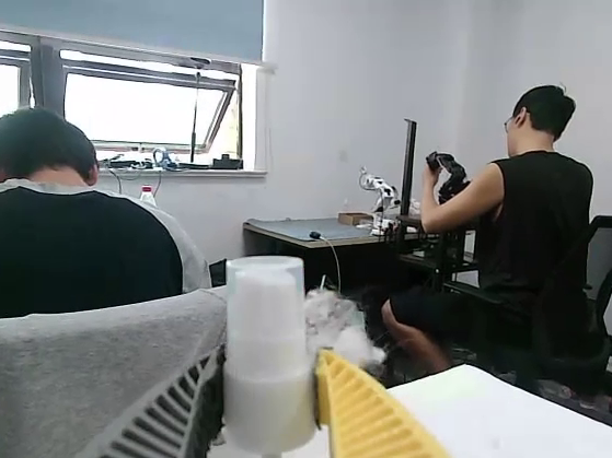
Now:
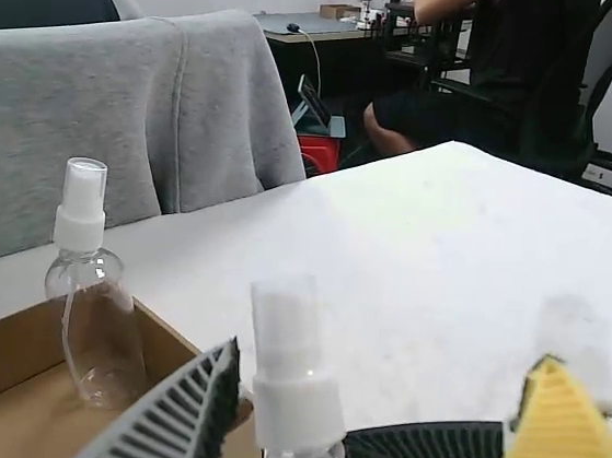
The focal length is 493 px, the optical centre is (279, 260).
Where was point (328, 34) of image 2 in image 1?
[347, 239]
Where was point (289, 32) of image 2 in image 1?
[311, 239]
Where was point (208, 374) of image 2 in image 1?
on the gripper
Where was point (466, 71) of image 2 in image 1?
[475, 273]
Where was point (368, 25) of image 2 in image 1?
[381, 232]
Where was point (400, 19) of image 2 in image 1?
[409, 227]
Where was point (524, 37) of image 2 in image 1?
[524, 250]
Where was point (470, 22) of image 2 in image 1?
[473, 232]
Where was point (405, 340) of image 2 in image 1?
out of view
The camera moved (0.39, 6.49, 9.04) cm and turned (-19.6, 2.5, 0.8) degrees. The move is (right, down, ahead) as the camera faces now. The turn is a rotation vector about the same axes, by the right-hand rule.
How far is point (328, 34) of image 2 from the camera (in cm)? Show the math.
Same point in image 1: (347, 239)
Lens distortion: small
With the camera's turn undone = (347, 239) rotated by (19.6, -2.5, -0.8) degrees = (328, 60)
Shift in y = 60 - 34 = 26 px
Pixels from centre = 60 - 260 = -200 px
Depth = (focal length · move down - pixels from centre · move ahead) / shift = (493 · 6.49 - (-200) · 9.04) / 26 = (3199.57 - (-1808)) / 26 = 5007.57 / 26 = 192.6 cm
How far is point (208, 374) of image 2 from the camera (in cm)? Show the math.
Same point in image 1: it moves with the camera, so can't triangulate
Depth by eye ≈ 10.7 cm
